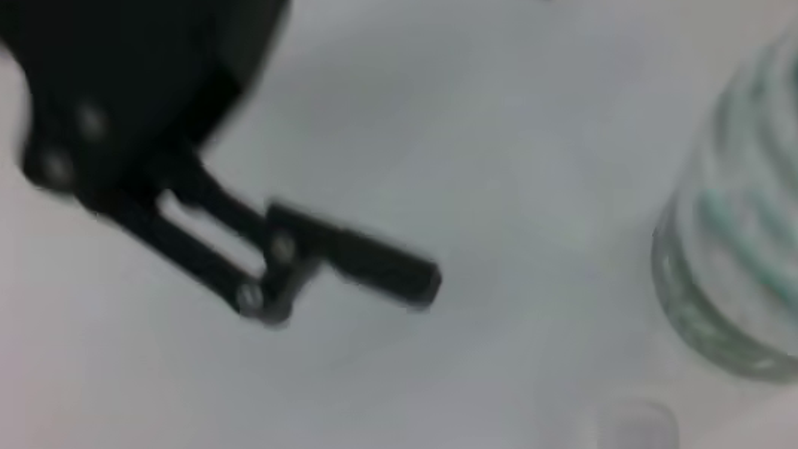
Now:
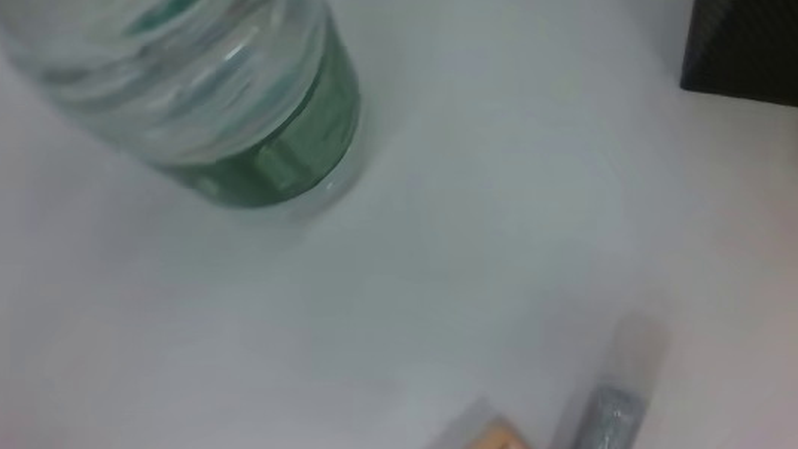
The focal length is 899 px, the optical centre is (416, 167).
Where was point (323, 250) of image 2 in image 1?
[780, 425]
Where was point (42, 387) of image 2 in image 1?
out of view
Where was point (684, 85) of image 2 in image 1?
out of view
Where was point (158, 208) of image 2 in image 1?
[601, 320]
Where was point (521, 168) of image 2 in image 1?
out of view
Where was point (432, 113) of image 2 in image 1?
out of view
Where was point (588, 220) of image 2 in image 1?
out of view
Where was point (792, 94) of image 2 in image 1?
out of view
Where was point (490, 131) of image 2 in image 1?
out of view
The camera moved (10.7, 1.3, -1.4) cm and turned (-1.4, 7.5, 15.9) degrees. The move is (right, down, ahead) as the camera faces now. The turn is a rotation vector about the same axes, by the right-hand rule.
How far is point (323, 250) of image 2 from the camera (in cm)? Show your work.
Same point in image 1: (780, 425)
Lens distortion: small
Without the rotation = (780, 425) rotated by (1.4, -7.5, -15.9) degrees = (699, 302)
Disparity in x = 699 - 323 = 376 px
Pixels from centre = 699 - 416 = 283 px
Depth = (focal length * move right - pixels from centre * move ahead) / disparity = (899 * 10.7 - 283 * (-1.4)) / 376 = (9619.3 - (-396.2)) / 376 = 10015.5 / 376 = 26.6 cm
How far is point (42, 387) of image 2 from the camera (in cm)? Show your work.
Same point in image 1: out of view, so can't triangulate
Depth ≈ 26.6 cm
